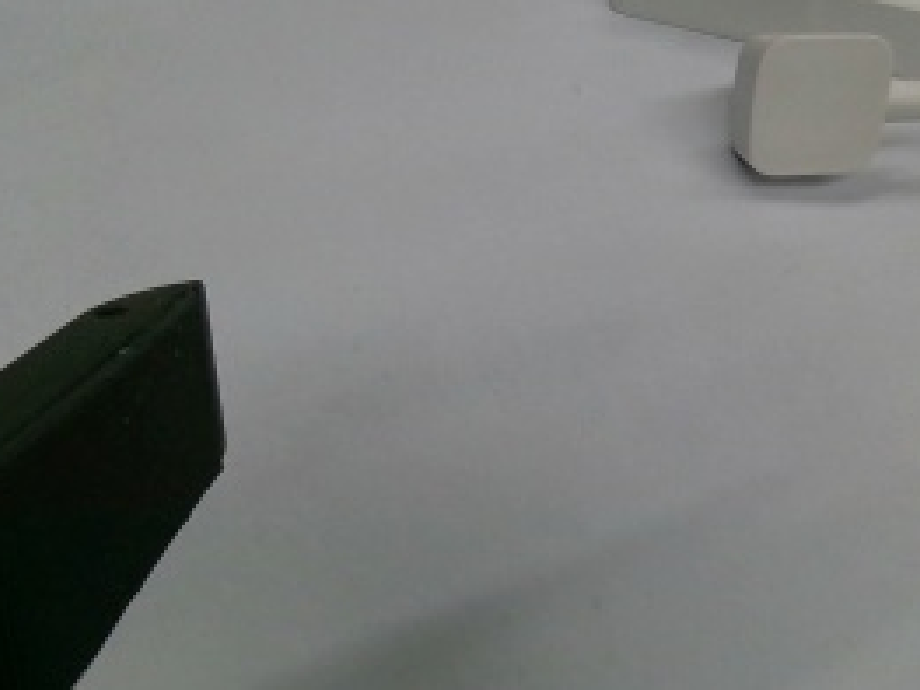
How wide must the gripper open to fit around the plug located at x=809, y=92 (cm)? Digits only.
3.9
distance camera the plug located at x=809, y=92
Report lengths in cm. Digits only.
19.3
